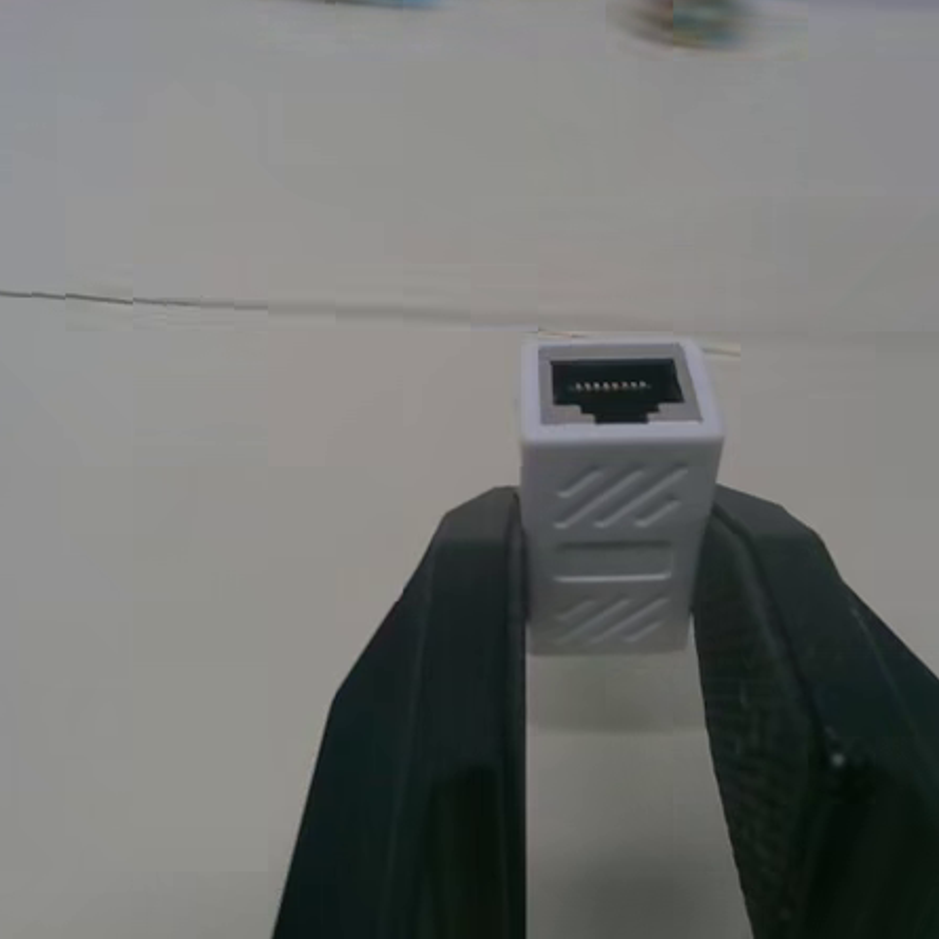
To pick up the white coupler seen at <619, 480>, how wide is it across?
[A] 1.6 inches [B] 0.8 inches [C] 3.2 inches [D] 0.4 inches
B
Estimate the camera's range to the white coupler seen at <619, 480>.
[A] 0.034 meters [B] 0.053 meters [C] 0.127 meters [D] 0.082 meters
D
